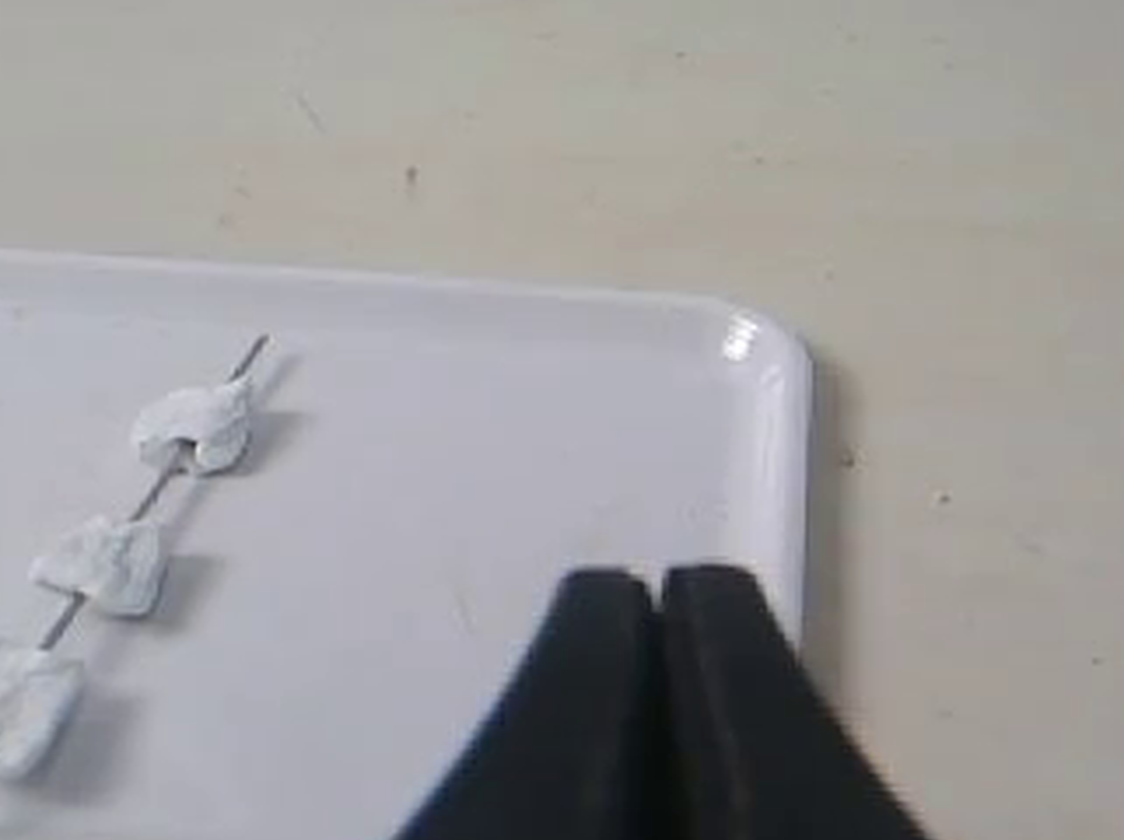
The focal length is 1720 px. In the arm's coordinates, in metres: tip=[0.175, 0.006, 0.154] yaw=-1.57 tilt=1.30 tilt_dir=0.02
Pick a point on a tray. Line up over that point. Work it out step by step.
Tray: at (467, 442)
Spot straight below the gripper: below the image
Error right in the image ≈ -0.051 m
Error up in the image ≈ 0.237 m
Image right, in the arm's axes = (cos(yaw), sin(yaw)) = (cos(-1.57), sin(-1.57)) = (0.001, -1.000)
Image up, in the arm's axes = (-sin(yaw), cos(yaw)) = (1.000, 0.001)
Move = error right × image right + error up × image up = -0.051 × (0.001, -1.000) + 0.237 × (1.000, 0.001) = (0.237, 0.051) m
New position = tip + move = (0.175, 0.006) + (0.237, 0.051) = (0.412, 0.057) m
Distance to move = √(0.237² + 0.051²) = 0.242 m
Already lined up (within 0.02 m)? 0.242 ≥ 0.02, so no
